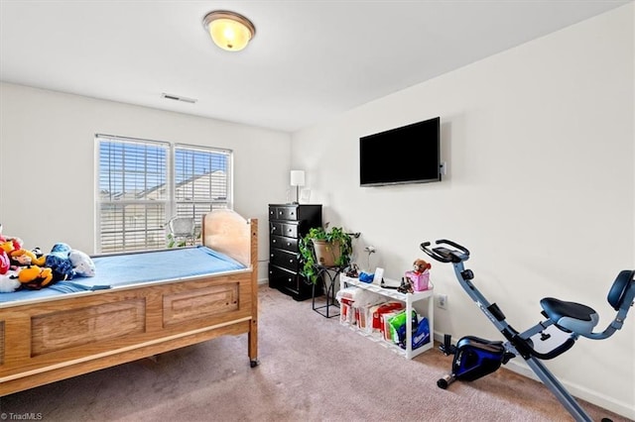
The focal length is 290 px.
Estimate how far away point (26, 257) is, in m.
1.79
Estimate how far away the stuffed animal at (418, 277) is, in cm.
253.3
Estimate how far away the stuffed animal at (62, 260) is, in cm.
182.8
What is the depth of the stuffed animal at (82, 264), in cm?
195.5
